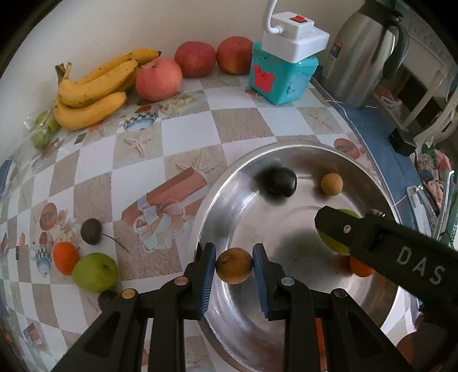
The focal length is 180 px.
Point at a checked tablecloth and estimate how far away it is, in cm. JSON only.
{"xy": [235, 126], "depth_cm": 20.3}
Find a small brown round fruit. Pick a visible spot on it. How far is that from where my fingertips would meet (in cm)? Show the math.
Where the fingertips would meet: at (231, 247), depth ≈ 13.1 cm
Small brown round fruit: at (234, 265), depth ≈ 10.7 cm
Forward = object depth − fingertip depth = 10.7 − 13.1 = -2.4 cm
Right of the fingertips ≈ 0.2 cm
Down from the fingertips ≈ 0.6 cm
Total distance = √(forward² + right² + down²) = √((-2.4)² + 0.2² + 0.6²) = 2.5 cm
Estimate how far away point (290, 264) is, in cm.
15.1
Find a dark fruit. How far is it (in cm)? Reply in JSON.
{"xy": [91, 227], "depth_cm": 13.1}
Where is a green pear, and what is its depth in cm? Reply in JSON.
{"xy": [95, 272], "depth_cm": 10.5}
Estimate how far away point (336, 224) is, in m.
0.10
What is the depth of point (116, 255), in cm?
14.0
